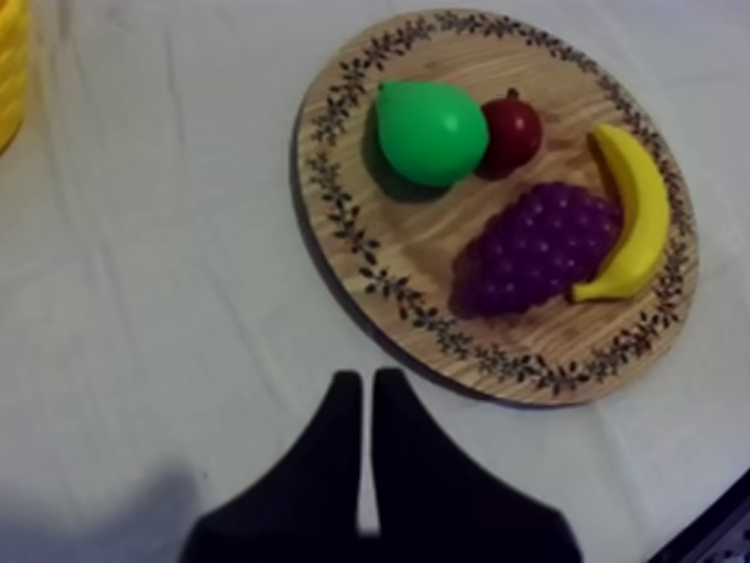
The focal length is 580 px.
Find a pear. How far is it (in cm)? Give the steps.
Location: (430, 117)
Edge pixels: (377, 134), (487, 134)
Span in the image = 487 - 377 = 110 px
True span ~ 7.0 cm
Depth = focal length * true span / span in the image = 580 * 7.0 / 110 = 36.9 cm
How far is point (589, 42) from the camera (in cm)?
50.1
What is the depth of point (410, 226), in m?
0.38
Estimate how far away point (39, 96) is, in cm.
36.7
